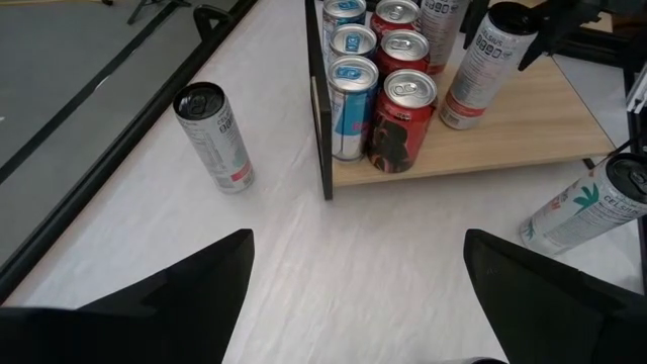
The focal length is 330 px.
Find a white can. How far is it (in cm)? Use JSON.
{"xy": [603, 201], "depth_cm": 30.2}
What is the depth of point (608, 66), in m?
0.591
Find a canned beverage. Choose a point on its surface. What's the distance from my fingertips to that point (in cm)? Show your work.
Where the fingertips would meet: at (356, 242), depth ≈ 11.0 cm
Canned beverage: at (506, 33), depth ≈ 32.9 cm
Ahead = object depth - fingertip depth = 32.9 - 11.0 = 21.9 cm
Right of the fingertips ≈ 17.3 cm
Down from the fingertips ≈ -17.2 cm
Distance = sqrt(ahead^2 + right^2 + down^2) = sqrt(21.9^2 + 17.3^2 + (-17.2)^2) = 32.8 cm
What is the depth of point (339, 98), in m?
0.327
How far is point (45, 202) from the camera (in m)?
1.373
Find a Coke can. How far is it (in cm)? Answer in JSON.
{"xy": [391, 21], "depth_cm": 38.8}
